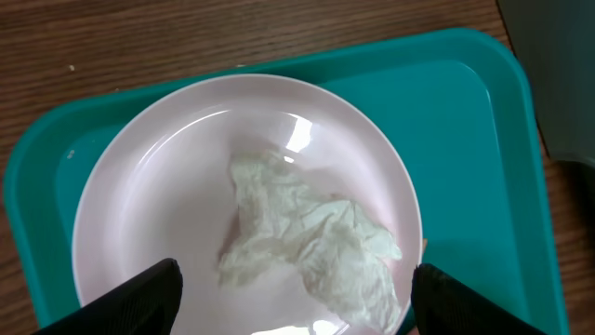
please estimate depth for the spot at (36, 295)
I need it in m.
about 0.158 metres

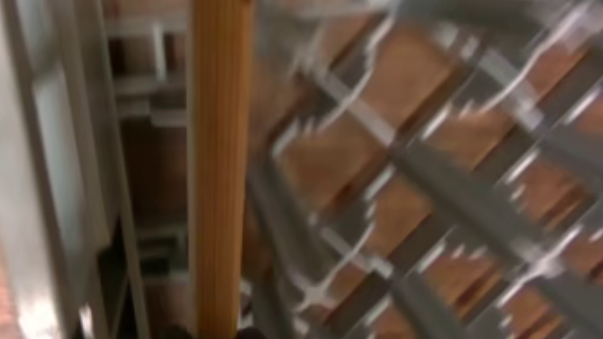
please estimate depth for the spot at (112, 217)
I need it in m.
about 0.168 metres

